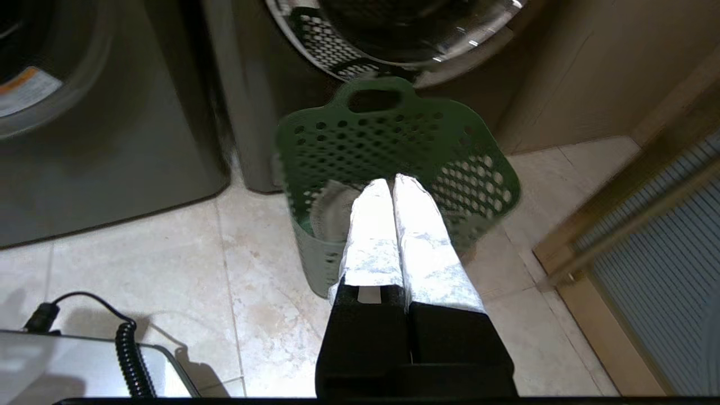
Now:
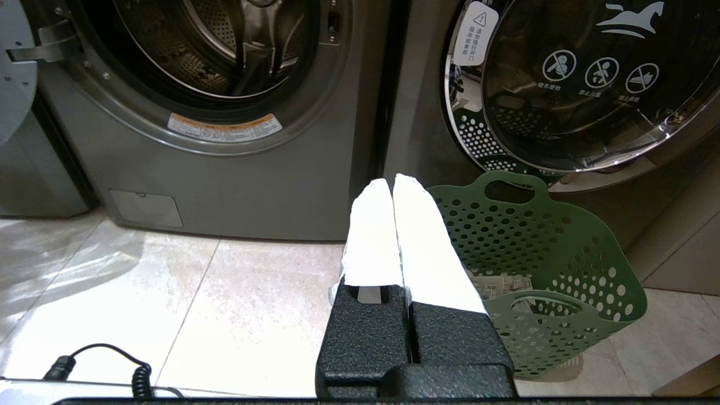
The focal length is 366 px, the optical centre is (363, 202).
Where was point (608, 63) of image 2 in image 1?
out of view
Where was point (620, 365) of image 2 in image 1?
[505, 234]
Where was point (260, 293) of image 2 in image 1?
[129, 287]
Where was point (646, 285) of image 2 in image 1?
[518, 151]
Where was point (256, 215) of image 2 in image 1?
[86, 200]
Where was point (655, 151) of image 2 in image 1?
[514, 18]
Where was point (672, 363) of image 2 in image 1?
[544, 217]
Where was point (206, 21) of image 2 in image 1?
out of view
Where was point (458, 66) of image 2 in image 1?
out of view
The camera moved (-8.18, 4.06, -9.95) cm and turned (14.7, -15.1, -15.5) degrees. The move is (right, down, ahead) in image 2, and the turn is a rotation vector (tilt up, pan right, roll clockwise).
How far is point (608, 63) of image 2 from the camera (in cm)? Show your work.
Same point in image 1: out of view, so can't triangulate
Depth by eye ≈ 62.8 cm
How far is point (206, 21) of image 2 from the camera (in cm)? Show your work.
Same point in image 1: out of view, so can't triangulate
Depth by eye ≈ 110.4 cm
